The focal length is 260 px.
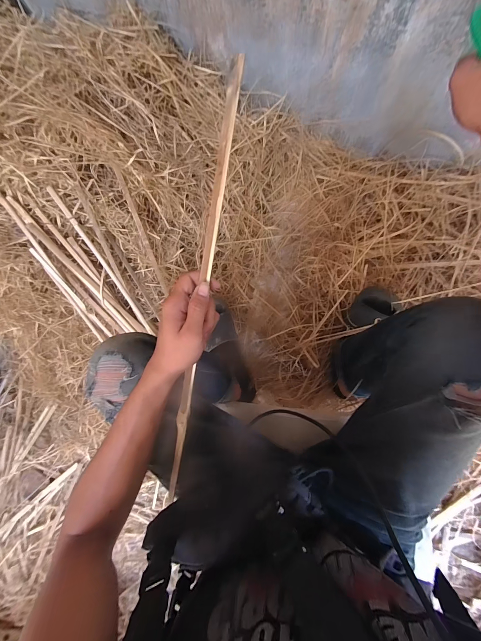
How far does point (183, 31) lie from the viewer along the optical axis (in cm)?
61.8

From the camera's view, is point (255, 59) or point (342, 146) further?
point (342, 146)

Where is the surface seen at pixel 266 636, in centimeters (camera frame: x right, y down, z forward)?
(2.3, 27.7, 23.0)

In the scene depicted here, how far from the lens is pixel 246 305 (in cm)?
86.0

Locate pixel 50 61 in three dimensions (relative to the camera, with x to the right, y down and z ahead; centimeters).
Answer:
(-37.6, -51.3, 51.9)

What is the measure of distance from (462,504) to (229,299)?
881 millimetres

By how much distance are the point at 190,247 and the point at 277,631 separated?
72.7 cm

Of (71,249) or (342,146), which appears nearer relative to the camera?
(71,249)

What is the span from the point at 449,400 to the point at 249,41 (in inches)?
32.00

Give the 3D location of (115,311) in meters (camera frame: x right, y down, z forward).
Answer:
(-0.339, -0.023, 0.710)

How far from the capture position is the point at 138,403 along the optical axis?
335 mm

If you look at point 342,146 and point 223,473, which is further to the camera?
point 342,146

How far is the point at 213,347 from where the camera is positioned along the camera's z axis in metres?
0.783

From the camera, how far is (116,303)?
0.708 m

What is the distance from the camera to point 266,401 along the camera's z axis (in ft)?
2.663

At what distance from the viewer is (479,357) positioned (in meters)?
0.282

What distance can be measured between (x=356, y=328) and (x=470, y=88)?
491 mm

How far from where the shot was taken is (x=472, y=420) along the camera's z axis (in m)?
0.287

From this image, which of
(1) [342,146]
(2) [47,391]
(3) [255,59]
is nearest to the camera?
(3) [255,59]

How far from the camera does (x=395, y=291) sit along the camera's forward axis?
26.99 inches

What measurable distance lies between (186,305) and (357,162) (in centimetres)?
78.5

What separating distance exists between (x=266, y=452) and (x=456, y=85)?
562 millimetres

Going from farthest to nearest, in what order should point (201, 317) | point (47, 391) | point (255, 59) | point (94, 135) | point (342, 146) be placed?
point (47, 391) > point (342, 146) > point (255, 59) > point (94, 135) > point (201, 317)
